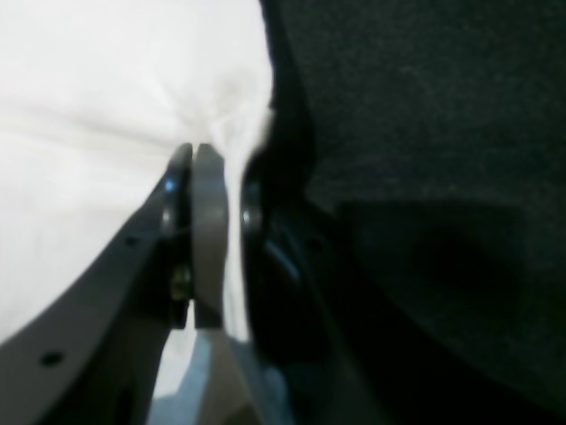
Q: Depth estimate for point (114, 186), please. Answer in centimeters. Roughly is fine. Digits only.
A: 12
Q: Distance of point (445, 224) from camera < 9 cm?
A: no
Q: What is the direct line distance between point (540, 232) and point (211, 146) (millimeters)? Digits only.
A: 83
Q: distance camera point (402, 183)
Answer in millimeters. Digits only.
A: 116
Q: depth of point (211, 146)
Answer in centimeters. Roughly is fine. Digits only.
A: 11
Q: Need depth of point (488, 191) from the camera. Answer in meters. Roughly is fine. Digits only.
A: 0.11
